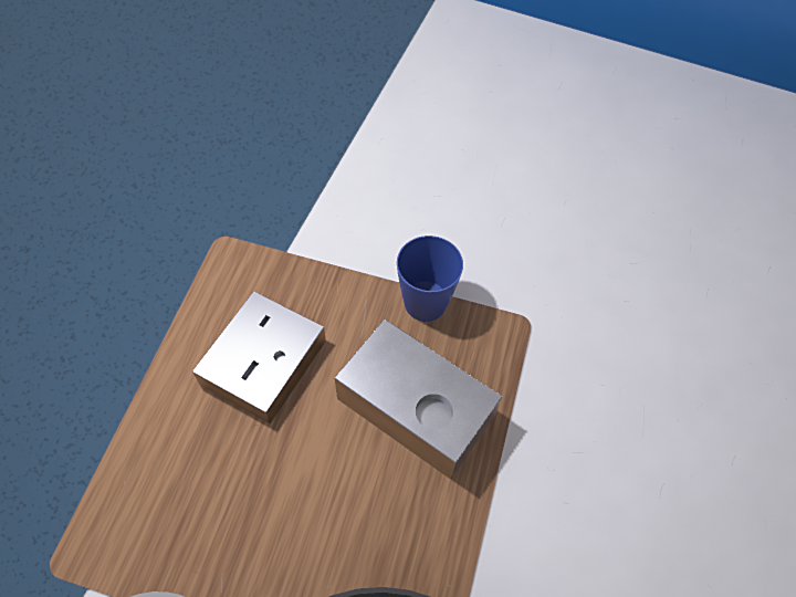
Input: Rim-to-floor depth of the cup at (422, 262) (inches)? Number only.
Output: 2.1
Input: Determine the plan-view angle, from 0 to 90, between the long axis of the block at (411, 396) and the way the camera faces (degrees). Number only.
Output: 56
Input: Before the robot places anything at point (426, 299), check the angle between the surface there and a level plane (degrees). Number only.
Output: 84
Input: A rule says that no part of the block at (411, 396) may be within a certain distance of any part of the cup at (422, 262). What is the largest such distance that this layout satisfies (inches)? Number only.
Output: 1.0
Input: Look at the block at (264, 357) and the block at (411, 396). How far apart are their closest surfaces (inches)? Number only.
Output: 1.3
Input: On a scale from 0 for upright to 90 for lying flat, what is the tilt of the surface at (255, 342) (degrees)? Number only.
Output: 90
